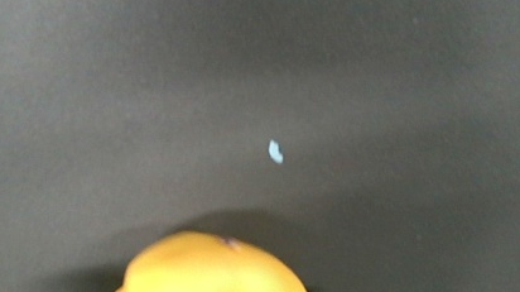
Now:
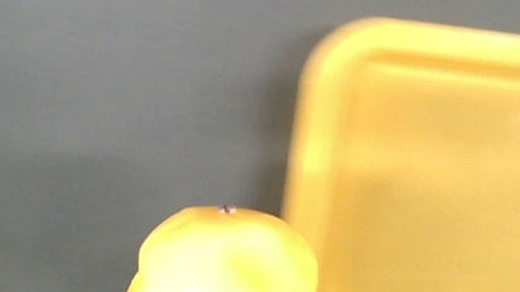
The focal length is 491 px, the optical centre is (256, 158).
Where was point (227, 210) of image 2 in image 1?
moved
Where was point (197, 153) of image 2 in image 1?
out of view
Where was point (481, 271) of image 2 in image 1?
out of view
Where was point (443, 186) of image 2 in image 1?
out of view
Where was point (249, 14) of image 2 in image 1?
out of view
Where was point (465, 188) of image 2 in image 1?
out of view
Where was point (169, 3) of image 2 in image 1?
out of view
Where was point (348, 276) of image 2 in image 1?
out of view
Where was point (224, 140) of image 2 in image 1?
out of view
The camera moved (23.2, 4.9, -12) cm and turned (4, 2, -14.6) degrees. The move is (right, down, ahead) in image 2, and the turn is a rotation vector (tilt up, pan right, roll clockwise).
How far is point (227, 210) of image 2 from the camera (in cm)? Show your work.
In image 1: it moved, so can't triangulate
Depth by eye ≈ 14.7 cm
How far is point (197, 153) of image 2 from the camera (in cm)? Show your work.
In image 1: out of view, so can't triangulate
Depth by eye ≈ 28.4 cm
